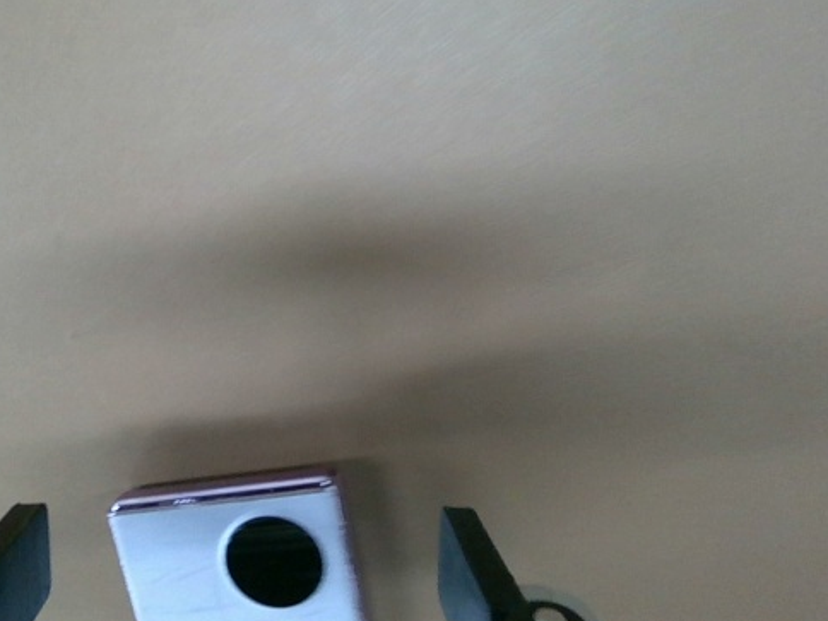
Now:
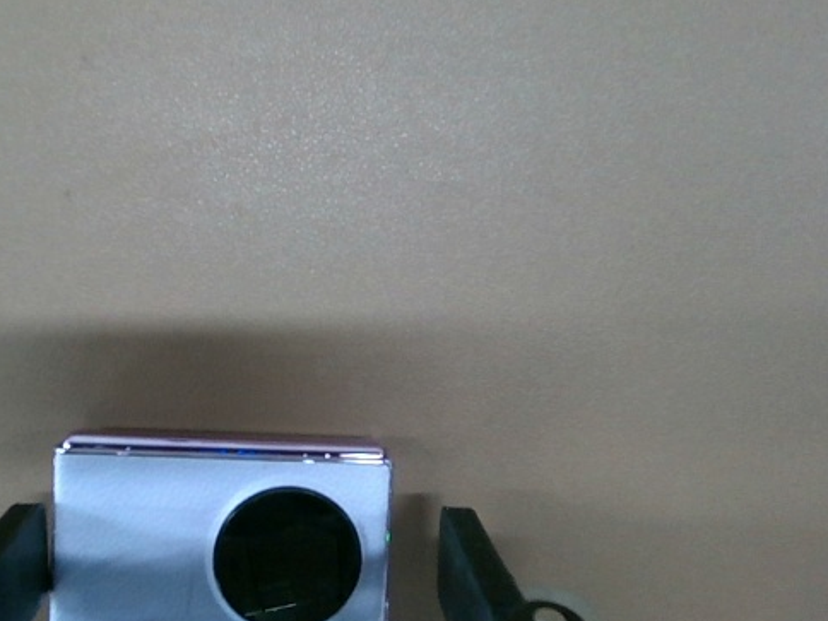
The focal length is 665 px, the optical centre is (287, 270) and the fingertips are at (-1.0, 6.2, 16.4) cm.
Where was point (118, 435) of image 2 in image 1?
[146, 494]
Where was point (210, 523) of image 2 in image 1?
[218, 546]
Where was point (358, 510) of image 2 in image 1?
[314, 525]
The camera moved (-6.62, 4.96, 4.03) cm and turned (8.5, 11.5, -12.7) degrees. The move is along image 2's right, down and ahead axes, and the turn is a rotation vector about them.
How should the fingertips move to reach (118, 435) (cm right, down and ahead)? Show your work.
In image 1: (146, 494)
Lens distortion: small
Without the rotation = (146, 494) rotated by (-8.5, -11.5, 12.7) degrees = (-81, 574)
Disparity in x = -81 - 118 = -199 px
Pixels from centre = -81 - 287 = -368 px
Depth = (focal length * move right - pixels from centre * move ahead) / disparity = (665 * (-6.62) - (-368) * 4.03) / (-199) = (-4402.3 - (-1483.04)) / (-199) = -2919.26 / (-199) = 14.7 cm
Right of the camera = (x - centre x) * depth / focal length = (118 - 287) * 14.7 / 665 = -3.7 cm
Down from the camera = (y - centre y) * depth / focal length = (435 - 270) * 14.7 / 665 = 3.6 cm
Offset = (right, down, depth) - fingertips = (-3.7, 3.6, 14.7) - (-1.0, 6.2, 16.4) = (-2.7, -2.6, -1.7) cm
If I closed now, would that point be between the fingertips? no
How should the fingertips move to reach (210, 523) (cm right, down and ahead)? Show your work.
In image 1: (218, 546)
Lens distortion: small
Without the rotation = (218, 546) rotated by (-8.5, -11.5, 12.7) degrees = (-12, 647)
Disparity in x = -12 - 210 = -222 px
Pixels from centre = -12 - 287 = -299 px
Depth = (focal length * move right - pixels from centre * move ahead) / disparity = (665 * (-6.62) - (-299) * 4.03) / (-222) = (-4402.3 - (-1204.97)) / (-222) = -3197.33 / (-222) = 14.4 cm
Right of the camera = (x - centre x) * depth / focal length = (210 - 287) * 14.4 / 665 = -1.7 cm
Down from the camera = (y - centre y) * depth / focal length = (523 - 270) * 14.4 / 665 = 5.5 cm
Offset = (right, down, depth) - fingertips = (-1.7, 5.5, 14.4) - (-1.0, 6.2, 16.4) = (-0.7, -0.7, -2.0) cm
If I closed now, would that point be between the fingertips? yes
